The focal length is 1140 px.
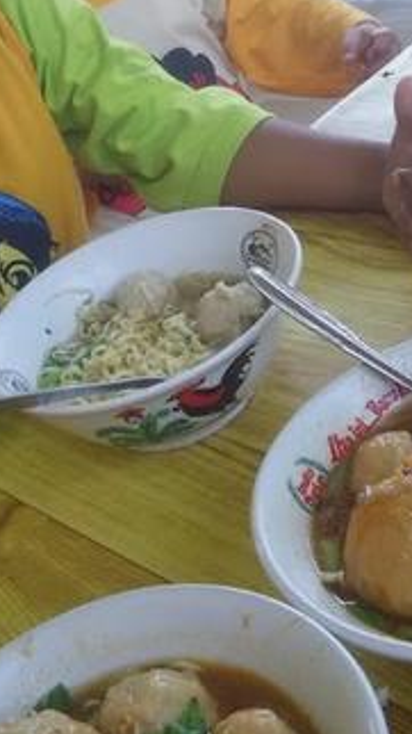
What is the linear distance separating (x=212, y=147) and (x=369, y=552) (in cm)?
60

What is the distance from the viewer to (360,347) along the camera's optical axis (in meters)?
0.71

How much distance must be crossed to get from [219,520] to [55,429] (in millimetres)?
190

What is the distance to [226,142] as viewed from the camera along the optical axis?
1.09 metres

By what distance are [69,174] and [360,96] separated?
337 millimetres

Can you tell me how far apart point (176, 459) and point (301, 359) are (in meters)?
0.13

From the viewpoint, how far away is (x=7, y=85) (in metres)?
1.23

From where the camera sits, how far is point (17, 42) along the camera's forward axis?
126cm

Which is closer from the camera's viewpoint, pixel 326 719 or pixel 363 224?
pixel 326 719

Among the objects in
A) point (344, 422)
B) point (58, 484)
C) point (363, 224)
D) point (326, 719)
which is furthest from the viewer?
point (363, 224)

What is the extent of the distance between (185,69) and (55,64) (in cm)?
54

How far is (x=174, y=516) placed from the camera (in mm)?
751

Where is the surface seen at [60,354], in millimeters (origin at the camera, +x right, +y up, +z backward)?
(-115, 10, -897)

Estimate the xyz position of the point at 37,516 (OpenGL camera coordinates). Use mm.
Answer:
(-117, -103, -798)

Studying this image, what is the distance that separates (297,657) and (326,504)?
12cm

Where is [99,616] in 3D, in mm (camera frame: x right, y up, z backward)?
(-58, -132, -621)

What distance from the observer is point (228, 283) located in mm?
904

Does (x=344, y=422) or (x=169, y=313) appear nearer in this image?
(x=344, y=422)

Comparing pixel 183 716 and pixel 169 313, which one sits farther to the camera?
pixel 169 313

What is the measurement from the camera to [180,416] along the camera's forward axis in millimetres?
770

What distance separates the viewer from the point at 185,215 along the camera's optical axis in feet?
3.11

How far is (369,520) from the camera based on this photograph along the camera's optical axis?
60cm

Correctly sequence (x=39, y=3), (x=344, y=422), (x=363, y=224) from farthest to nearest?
(x=39, y=3)
(x=363, y=224)
(x=344, y=422)
